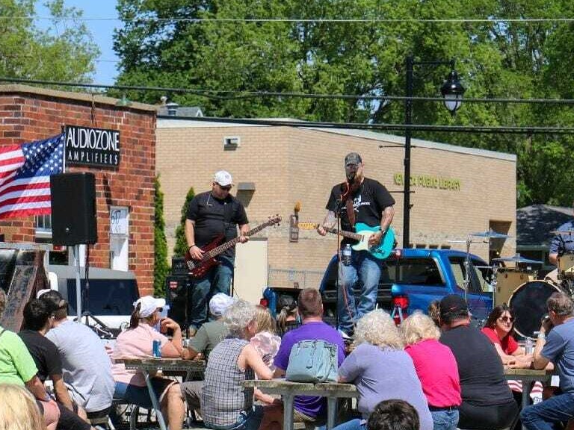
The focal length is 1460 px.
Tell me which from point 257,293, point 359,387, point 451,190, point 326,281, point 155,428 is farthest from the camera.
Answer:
point 451,190

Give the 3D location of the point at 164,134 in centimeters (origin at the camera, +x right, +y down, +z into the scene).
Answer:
(-349, -230, 4164)

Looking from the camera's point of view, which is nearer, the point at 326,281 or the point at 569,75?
the point at 326,281

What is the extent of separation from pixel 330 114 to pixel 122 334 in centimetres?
4845

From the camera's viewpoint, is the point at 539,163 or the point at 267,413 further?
the point at 539,163

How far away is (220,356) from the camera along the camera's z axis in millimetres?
10834

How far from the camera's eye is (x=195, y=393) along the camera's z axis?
1207cm

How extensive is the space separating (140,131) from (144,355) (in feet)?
38.4

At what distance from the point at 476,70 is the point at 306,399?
50.1m

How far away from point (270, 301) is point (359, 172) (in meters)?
9.73

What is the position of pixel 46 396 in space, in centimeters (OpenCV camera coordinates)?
(-157, 119, 953)

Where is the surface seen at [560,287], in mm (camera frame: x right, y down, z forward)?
(2697, 718, 14355)

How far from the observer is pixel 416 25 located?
2418 inches

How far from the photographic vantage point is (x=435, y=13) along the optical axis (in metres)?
61.6

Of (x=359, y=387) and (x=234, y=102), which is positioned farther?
(x=234, y=102)

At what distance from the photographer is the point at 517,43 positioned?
212 feet

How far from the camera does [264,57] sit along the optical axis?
61.0 metres

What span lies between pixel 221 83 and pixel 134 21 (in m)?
6.09

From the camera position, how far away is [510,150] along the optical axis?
63.5 meters

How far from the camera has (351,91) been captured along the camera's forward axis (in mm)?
63450

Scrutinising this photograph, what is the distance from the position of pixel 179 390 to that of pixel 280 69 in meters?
49.1

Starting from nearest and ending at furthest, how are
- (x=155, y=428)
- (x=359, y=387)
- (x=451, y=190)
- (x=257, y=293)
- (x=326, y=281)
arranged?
(x=359, y=387) < (x=155, y=428) < (x=326, y=281) < (x=257, y=293) < (x=451, y=190)

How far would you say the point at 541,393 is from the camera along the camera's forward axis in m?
12.9
